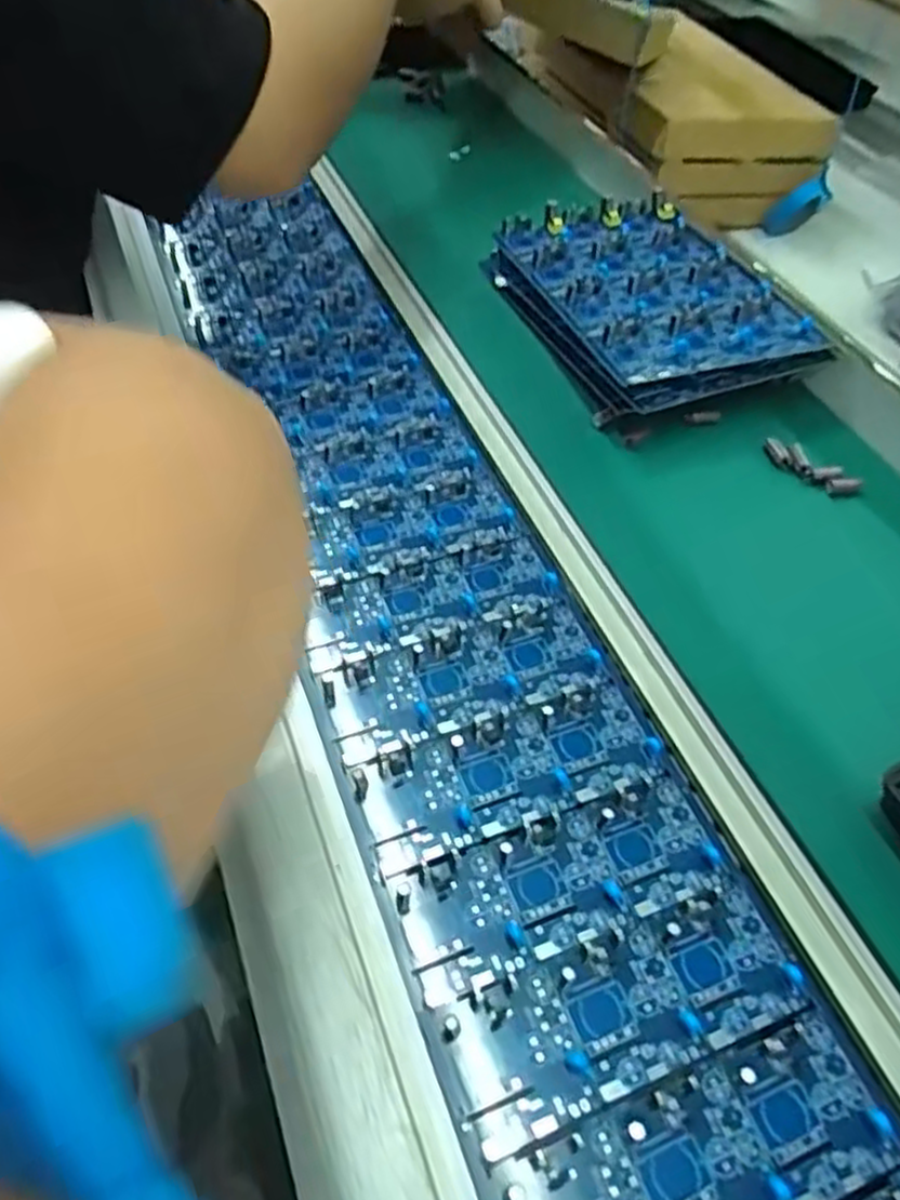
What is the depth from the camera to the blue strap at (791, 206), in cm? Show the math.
Edge pixels: (762, 232), (828, 185)
Physical size across the line of sight ≈ 8.4 cm
Apparent size = √((828 − 762)² + (232 − 185)²) = 81 px
Focal length ≈ 800 px
Depth = focal length × physical size ÷ apparent size = 800 × 8.4 ÷ 81 = 83.0 cm
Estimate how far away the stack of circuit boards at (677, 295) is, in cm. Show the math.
Edge pixels: (482, 264), (831, 353)
Physical size across the line of sight ≈ 23.5 cm
Apparent size = √((831 − 482)² + (353 − 264)²) = 360 px
Depth = focal length × physical size ÷ apparent size = 800 × 23.5 ÷ 360 = 52.2 cm
